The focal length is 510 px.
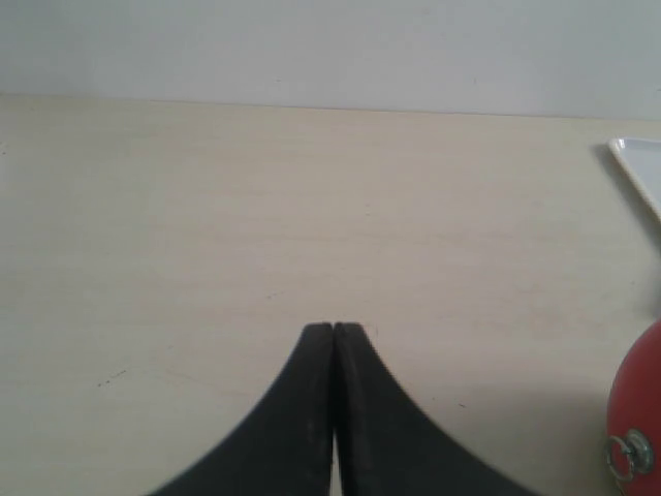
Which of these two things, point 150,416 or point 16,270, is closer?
point 150,416

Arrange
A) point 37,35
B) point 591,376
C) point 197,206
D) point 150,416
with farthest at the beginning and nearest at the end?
point 37,35 → point 197,206 → point 591,376 → point 150,416

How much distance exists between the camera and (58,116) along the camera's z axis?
0.596 m

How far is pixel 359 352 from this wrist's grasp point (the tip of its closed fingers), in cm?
2.2

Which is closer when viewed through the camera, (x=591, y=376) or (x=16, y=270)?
(x=591, y=376)

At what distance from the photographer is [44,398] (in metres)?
0.297

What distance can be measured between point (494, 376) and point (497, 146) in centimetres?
34.4

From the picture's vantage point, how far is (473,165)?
0.558 metres

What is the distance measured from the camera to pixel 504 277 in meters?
0.408

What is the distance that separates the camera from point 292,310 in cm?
36.5

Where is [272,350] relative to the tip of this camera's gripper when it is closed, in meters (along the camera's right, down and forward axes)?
(-0.039, 0.051, 0.215)

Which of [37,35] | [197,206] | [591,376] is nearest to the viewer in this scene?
[591,376]

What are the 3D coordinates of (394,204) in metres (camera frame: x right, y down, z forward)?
(0.063, -0.020, 0.486)

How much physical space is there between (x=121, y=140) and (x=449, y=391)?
433 mm

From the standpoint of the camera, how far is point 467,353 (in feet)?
1.121

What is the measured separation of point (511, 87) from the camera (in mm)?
661

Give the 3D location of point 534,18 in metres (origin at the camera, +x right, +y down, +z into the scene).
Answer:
(0.244, -0.245, 0.609)

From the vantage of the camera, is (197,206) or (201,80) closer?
(197,206)

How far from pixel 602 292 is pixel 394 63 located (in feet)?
1.215

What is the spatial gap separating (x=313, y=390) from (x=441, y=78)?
0.621 metres

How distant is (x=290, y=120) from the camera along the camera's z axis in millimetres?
630

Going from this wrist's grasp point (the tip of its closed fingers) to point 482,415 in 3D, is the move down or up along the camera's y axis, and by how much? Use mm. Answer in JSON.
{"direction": "down", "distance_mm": 81}

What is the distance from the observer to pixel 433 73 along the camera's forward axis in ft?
2.117

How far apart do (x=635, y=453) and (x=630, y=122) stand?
56.9 cm

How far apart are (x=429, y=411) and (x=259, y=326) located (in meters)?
0.124

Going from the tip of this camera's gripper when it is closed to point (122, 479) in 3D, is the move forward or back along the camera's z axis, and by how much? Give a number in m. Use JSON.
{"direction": "forward", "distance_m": 0.142}

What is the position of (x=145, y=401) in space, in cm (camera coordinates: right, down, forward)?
(-10.7, 10.3, 29.9)
